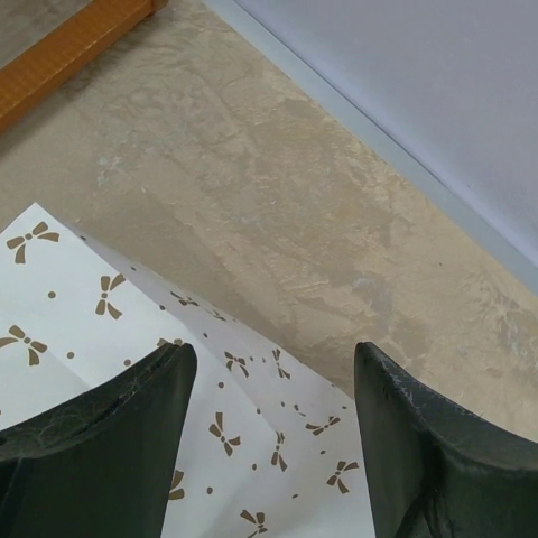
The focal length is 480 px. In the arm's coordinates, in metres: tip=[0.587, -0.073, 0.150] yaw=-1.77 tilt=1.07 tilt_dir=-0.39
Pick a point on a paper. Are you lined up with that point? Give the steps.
Paper: at (52, 313)
Spot straight below the gripper: (228, 357)
Gap right in the image ≈ -0.069 m
Gap up in the image ≈ 0.016 m
Image right, in the arm's axes = (cos(yaw), sin(yaw)) = (cos(-1.77), sin(-1.77)) = (-0.198, -0.980)
Image up, in the arm's axes = (-sin(yaw), cos(yaw)) = (0.980, -0.198)
Move = gap right × image right + gap up × image up = -0.069 × (-0.198, -0.980) + 0.016 × (0.980, -0.198) = (0.029, 0.064) m
New position = tip + move = (0.587, -0.073) + (0.029, 0.064) = (0.616, -0.009) m
Distance to move = √(0.029² + 0.064²) = 0.070 m
Lined up (within 0.02 m)? 0.070 ≥ 0.02, so no
